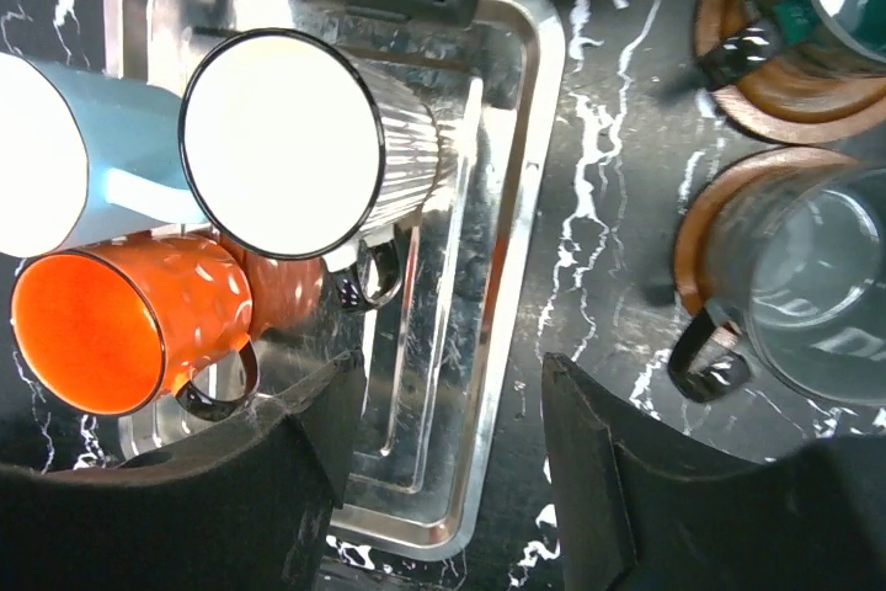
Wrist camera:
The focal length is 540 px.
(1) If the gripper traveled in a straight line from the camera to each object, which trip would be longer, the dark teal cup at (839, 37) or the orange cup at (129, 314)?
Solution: The orange cup.
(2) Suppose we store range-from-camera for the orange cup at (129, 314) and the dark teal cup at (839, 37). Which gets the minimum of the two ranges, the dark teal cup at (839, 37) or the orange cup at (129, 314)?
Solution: The dark teal cup.
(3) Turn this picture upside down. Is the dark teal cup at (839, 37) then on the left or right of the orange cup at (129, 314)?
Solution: Left.
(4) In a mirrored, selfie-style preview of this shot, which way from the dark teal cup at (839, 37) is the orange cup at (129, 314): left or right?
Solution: Right.
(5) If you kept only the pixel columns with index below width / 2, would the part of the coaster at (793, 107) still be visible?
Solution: No.
